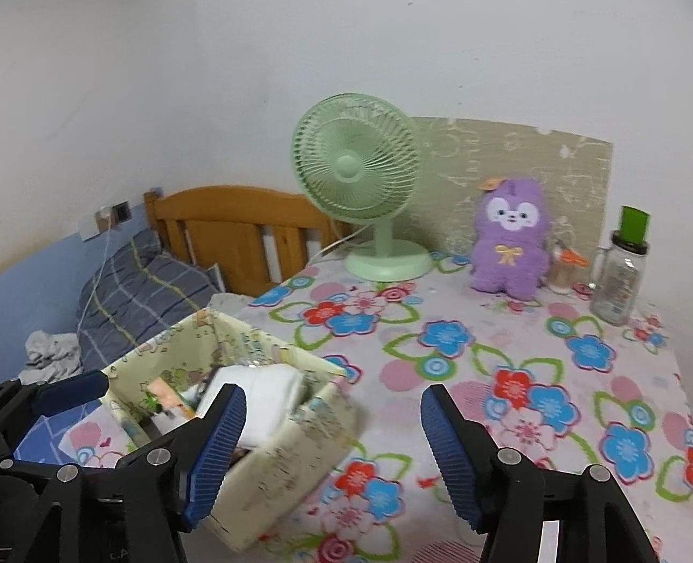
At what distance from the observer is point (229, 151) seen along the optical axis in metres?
0.902

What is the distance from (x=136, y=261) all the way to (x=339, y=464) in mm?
1148

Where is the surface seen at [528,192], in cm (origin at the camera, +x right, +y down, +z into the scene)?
(32.7, -16.6, 52.0)

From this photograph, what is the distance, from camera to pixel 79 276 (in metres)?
1.005

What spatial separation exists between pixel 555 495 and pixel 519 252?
49.8 centimetres

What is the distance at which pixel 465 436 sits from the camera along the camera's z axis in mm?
84

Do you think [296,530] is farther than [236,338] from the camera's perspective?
No

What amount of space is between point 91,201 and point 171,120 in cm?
47.2

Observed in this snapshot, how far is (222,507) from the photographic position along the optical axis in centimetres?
15.8

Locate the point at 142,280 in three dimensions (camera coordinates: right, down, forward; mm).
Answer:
(-692, -13, 978)

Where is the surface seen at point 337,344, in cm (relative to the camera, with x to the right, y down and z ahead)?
(-1.2, 8.4, 43.8)

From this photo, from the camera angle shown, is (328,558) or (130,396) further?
(130,396)

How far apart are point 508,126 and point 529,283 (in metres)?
0.294

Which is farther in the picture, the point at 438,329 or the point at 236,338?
the point at 438,329

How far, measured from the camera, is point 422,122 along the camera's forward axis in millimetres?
605

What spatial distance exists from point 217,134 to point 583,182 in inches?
38.18

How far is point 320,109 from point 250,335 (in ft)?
1.175

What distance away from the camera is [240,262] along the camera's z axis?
1039mm

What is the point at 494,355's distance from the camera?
0.389m

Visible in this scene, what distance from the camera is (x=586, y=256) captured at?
1.741ft

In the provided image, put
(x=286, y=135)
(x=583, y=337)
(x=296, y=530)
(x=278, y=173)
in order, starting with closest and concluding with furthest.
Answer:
1. (x=296, y=530)
2. (x=583, y=337)
3. (x=286, y=135)
4. (x=278, y=173)

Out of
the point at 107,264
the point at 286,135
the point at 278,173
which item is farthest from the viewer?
the point at 107,264

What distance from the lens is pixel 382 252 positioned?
63.6 cm
